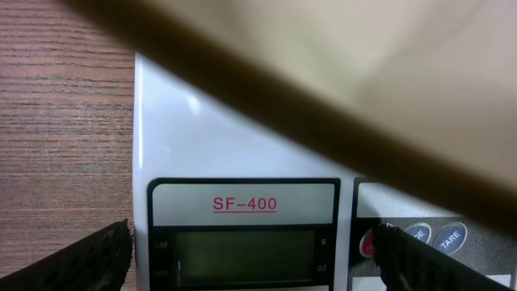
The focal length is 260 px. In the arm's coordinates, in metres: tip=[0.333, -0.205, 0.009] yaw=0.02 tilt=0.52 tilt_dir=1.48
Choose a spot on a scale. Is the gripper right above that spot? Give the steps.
Scale: at (242, 129)
Going straight down, the gripper lands at: (256, 238)
Error right in the image: about -0.006 m
Error up in the image: about 0.039 m
Image right, in the arm's axes = (cos(yaw), sin(yaw)) = (cos(0.02), sin(0.02)) = (1.000, 0.020)
Image up, in the arm's axes = (-sin(yaw), cos(yaw)) = (-0.020, 1.000)
Move = error right * image right + error up * image up = -0.006 * (1.000, 0.020) + 0.039 * (-0.020, 1.000) = (-0.007, 0.039) m
New position = tip + move = (0.333, -0.205) + (-0.007, 0.039) = (0.326, -0.166) m
Length of the move = sqrt((-0.007)^2 + 0.039^2) = 0.040 m
Lined up (within 0.02 m)? 0.040 >= 0.02, so no
